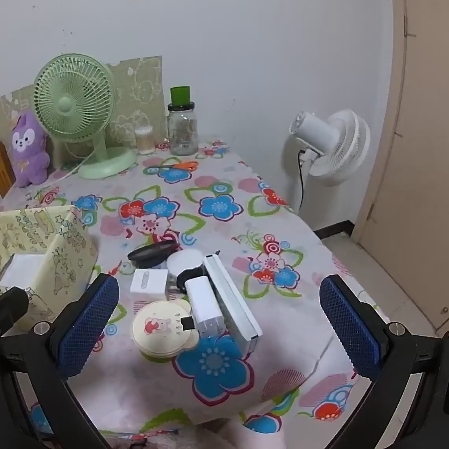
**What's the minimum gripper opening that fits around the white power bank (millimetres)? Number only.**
29

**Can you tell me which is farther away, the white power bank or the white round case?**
white round case

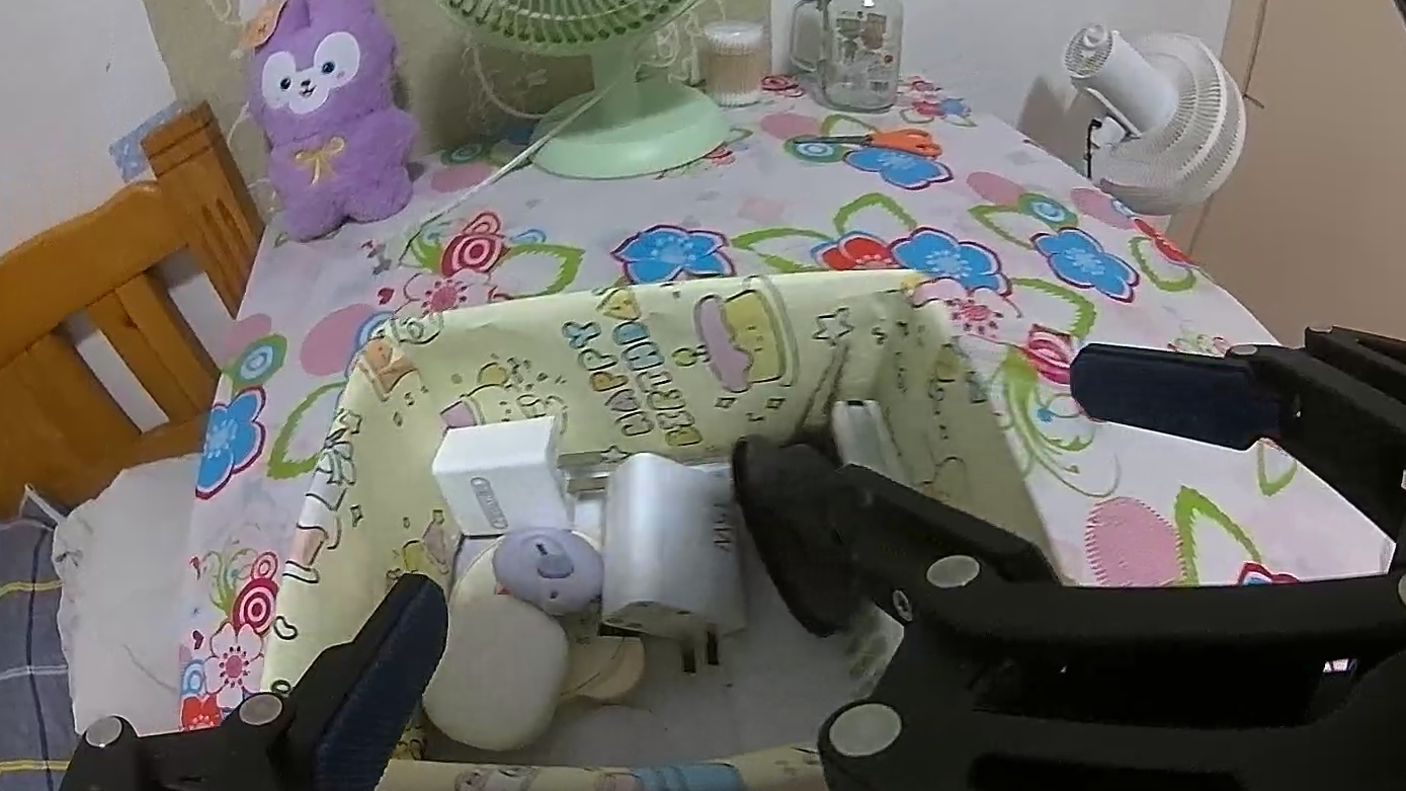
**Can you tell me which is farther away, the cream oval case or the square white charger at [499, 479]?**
square white charger

